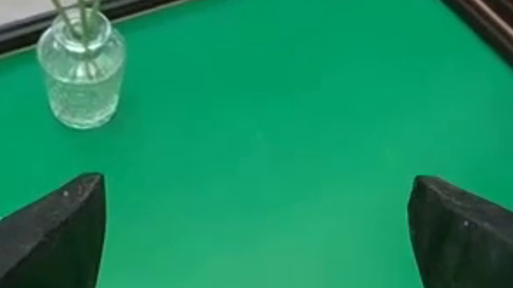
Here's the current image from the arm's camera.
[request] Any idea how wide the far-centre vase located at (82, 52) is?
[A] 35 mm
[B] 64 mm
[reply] B
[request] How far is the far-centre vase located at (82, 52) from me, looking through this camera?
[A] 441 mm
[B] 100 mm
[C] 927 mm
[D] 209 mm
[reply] A
